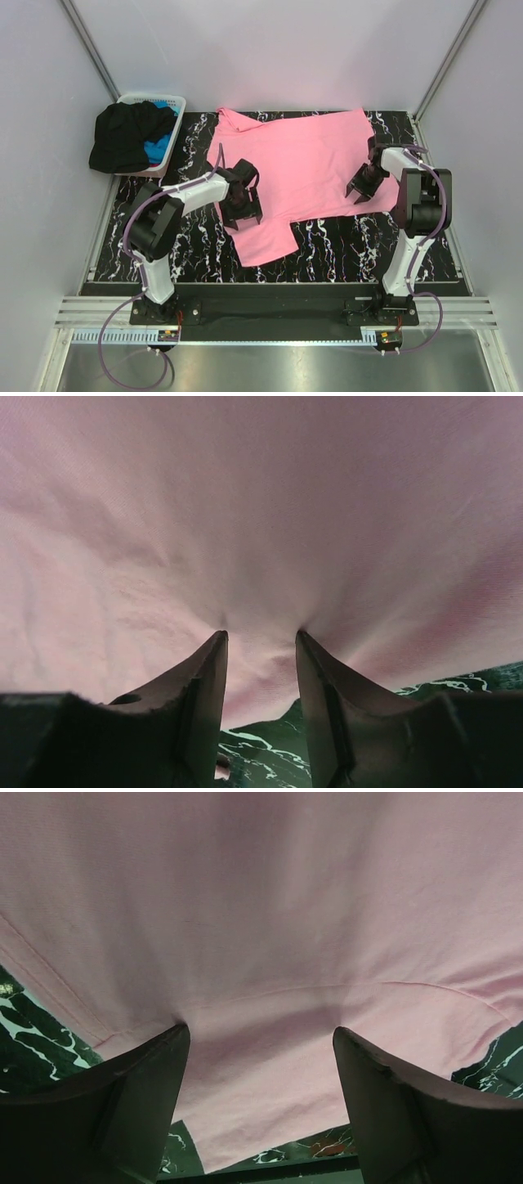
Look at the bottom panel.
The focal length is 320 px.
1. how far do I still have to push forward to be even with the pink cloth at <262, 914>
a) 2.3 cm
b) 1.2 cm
b
